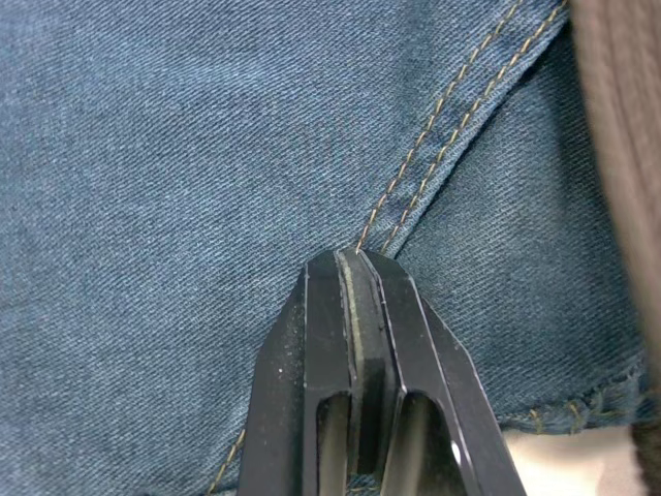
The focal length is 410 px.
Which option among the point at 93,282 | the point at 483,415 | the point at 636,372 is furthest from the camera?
the point at 93,282

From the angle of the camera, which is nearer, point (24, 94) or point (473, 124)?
point (473, 124)

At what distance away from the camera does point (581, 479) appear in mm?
89

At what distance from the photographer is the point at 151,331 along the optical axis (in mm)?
95

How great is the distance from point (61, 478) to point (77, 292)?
42 millimetres

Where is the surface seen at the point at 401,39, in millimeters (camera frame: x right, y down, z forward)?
(17, -49, 96)

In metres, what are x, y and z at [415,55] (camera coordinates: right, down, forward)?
(0.020, -0.044, 0.094)

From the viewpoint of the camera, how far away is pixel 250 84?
0.101 metres

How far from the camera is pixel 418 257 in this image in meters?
0.092

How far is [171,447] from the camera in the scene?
0.297 ft

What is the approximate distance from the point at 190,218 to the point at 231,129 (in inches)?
0.94

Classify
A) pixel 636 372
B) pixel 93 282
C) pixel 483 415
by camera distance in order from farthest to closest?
pixel 93 282 → pixel 636 372 → pixel 483 415

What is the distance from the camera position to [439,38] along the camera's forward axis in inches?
3.59

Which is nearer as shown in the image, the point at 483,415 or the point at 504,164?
the point at 483,415

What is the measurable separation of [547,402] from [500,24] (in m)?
0.080

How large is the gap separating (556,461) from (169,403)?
87mm

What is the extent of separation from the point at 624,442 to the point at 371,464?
0.206ft

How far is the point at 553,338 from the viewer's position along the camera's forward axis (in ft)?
0.273

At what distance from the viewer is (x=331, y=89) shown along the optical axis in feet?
0.326

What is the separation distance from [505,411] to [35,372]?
10.8cm

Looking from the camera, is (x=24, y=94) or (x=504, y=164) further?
(x=24, y=94)

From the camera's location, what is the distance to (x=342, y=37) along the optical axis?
0.100 metres

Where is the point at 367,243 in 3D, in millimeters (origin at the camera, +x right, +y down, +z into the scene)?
(9, -1, 94)
